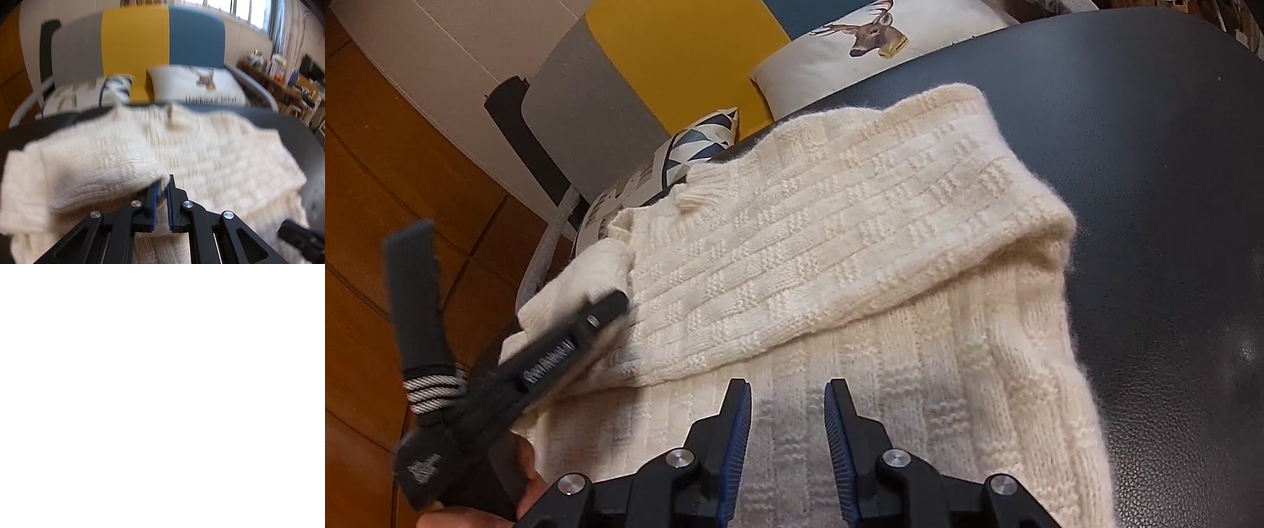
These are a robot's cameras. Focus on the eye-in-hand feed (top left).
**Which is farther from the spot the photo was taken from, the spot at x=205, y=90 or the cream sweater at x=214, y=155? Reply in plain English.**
Of the spot at x=205, y=90 and the cream sweater at x=214, y=155, the one with the larger depth is the spot at x=205, y=90.

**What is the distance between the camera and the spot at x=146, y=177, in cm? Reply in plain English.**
The spot at x=146, y=177 appears at a camera distance of 10.1 centimeters.

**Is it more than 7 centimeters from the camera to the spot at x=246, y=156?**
yes

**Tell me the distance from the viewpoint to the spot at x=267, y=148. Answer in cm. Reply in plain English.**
From the lens, the spot at x=267, y=148 is about 17.6 centimeters away.

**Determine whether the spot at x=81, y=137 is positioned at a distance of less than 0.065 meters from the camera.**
no

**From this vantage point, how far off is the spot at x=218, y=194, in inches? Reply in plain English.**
Along the camera's viewing axis, the spot at x=218, y=194 is 5.0 inches out.

